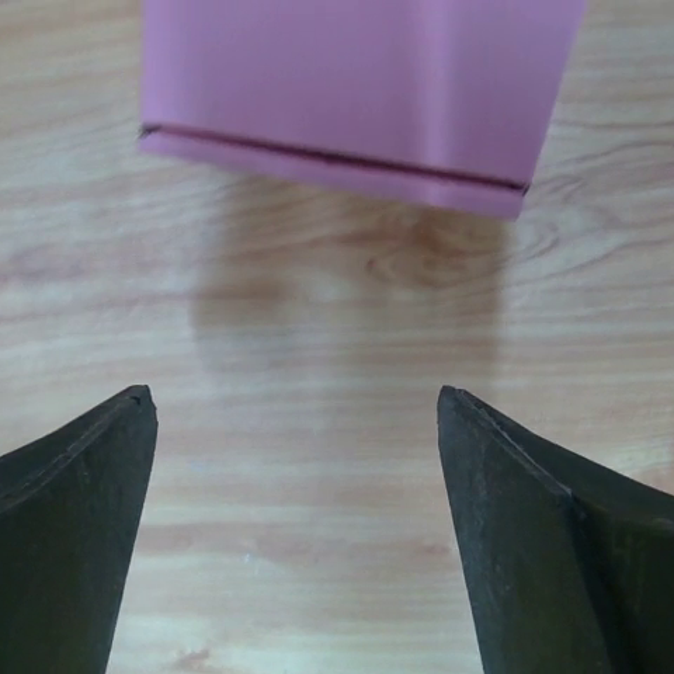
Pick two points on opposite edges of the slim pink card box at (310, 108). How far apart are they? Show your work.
Actual span: about 8.0 cm
Edge pixels: (142, 108), (552, 108)
Span in pixels = 552 - 142 = 410 px
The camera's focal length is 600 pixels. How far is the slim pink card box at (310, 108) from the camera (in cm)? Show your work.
Distance = focal length * actual span / span in pixels = 600 * 8.0 / 410 = 11.7 cm
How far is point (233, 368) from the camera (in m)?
0.175
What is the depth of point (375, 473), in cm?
18.4
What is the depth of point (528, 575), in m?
0.091
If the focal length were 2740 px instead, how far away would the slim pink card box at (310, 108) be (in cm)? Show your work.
Distance = focal length * actual span / span in pixels = 2740 * 8.0 / 410 = 53.5 cm
